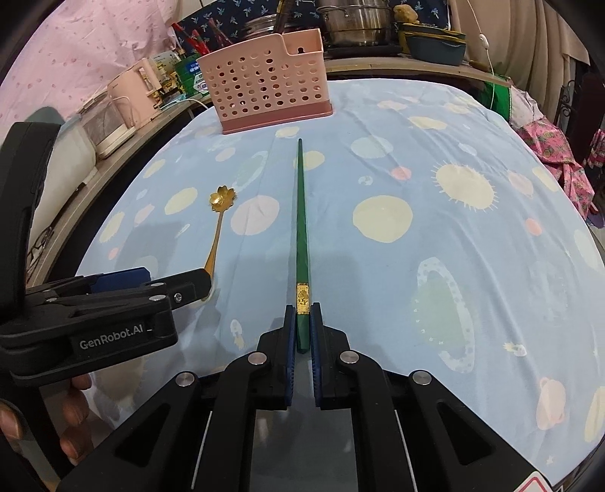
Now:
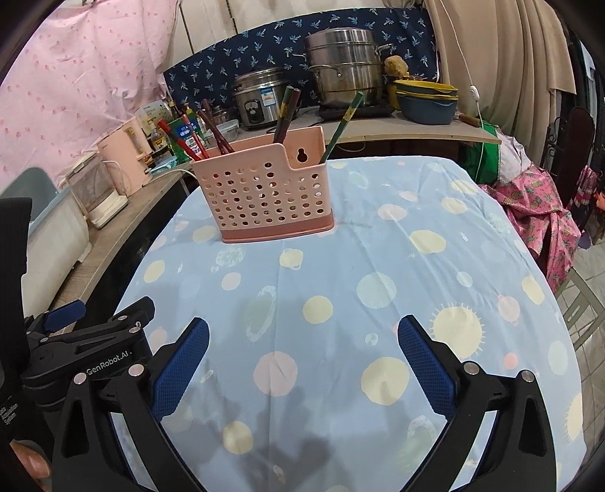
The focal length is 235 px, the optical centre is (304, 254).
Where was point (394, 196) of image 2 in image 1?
[395, 97]
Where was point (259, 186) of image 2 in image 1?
[259, 72]
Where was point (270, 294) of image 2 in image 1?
[261, 156]
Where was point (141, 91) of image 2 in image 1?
[150, 42]
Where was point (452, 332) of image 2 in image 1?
[459, 185]
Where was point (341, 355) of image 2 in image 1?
[331, 192]
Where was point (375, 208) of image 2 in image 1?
[375, 102]
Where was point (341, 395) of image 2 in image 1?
[328, 229]
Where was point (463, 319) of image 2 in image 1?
[469, 176]
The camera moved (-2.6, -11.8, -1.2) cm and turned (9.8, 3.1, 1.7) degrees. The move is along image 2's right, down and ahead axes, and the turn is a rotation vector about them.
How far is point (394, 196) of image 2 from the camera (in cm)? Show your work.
Match in image 1: (395, 97)
Lens distortion: too large to triangulate
Estimated depth ≈ 38.5 cm
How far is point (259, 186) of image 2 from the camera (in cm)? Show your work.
Match in image 1: (259, 72)
Lens distortion: too large to triangulate
Estimated depth ≈ 30.5 cm
